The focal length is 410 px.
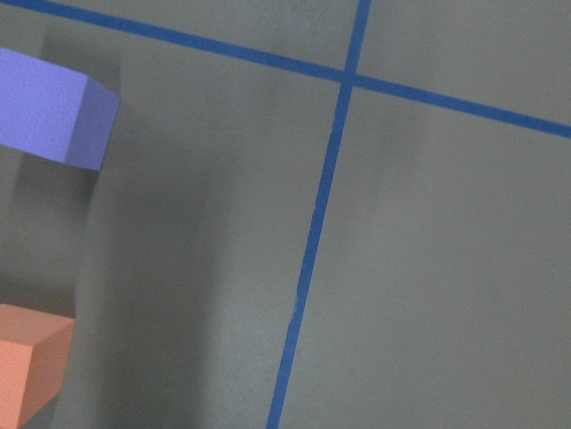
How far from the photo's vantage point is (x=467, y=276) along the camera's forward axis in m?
0.353

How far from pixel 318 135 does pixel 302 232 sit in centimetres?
8.2

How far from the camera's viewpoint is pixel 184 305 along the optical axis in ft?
1.116

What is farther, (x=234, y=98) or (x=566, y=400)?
(x=566, y=400)

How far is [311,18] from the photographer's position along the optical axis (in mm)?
339

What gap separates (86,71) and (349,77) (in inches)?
8.42

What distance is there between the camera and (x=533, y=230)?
355 millimetres

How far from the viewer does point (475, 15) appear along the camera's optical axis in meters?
0.346

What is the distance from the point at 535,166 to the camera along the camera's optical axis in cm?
35.3

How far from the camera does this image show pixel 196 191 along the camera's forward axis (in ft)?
1.110

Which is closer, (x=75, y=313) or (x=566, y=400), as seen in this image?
(x=75, y=313)

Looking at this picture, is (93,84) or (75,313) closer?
(93,84)

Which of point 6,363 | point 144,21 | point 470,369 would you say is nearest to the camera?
point 6,363

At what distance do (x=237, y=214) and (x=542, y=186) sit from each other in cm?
26.2

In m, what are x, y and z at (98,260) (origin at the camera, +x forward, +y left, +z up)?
(0.336, 0.153, -0.039)

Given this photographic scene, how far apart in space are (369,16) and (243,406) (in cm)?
34.2

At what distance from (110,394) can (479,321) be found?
0.318 metres

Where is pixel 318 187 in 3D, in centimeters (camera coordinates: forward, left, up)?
(34.4, -2.7, 2.2)

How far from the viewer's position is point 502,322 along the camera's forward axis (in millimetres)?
356

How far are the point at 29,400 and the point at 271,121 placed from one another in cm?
27.2

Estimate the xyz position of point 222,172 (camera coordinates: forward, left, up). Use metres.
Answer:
(0.339, 0.052, 0.034)

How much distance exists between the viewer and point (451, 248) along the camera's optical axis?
1.153 feet

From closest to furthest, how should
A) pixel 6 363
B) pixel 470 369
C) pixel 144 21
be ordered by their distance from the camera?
pixel 6 363 < pixel 144 21 < pixel 470 369
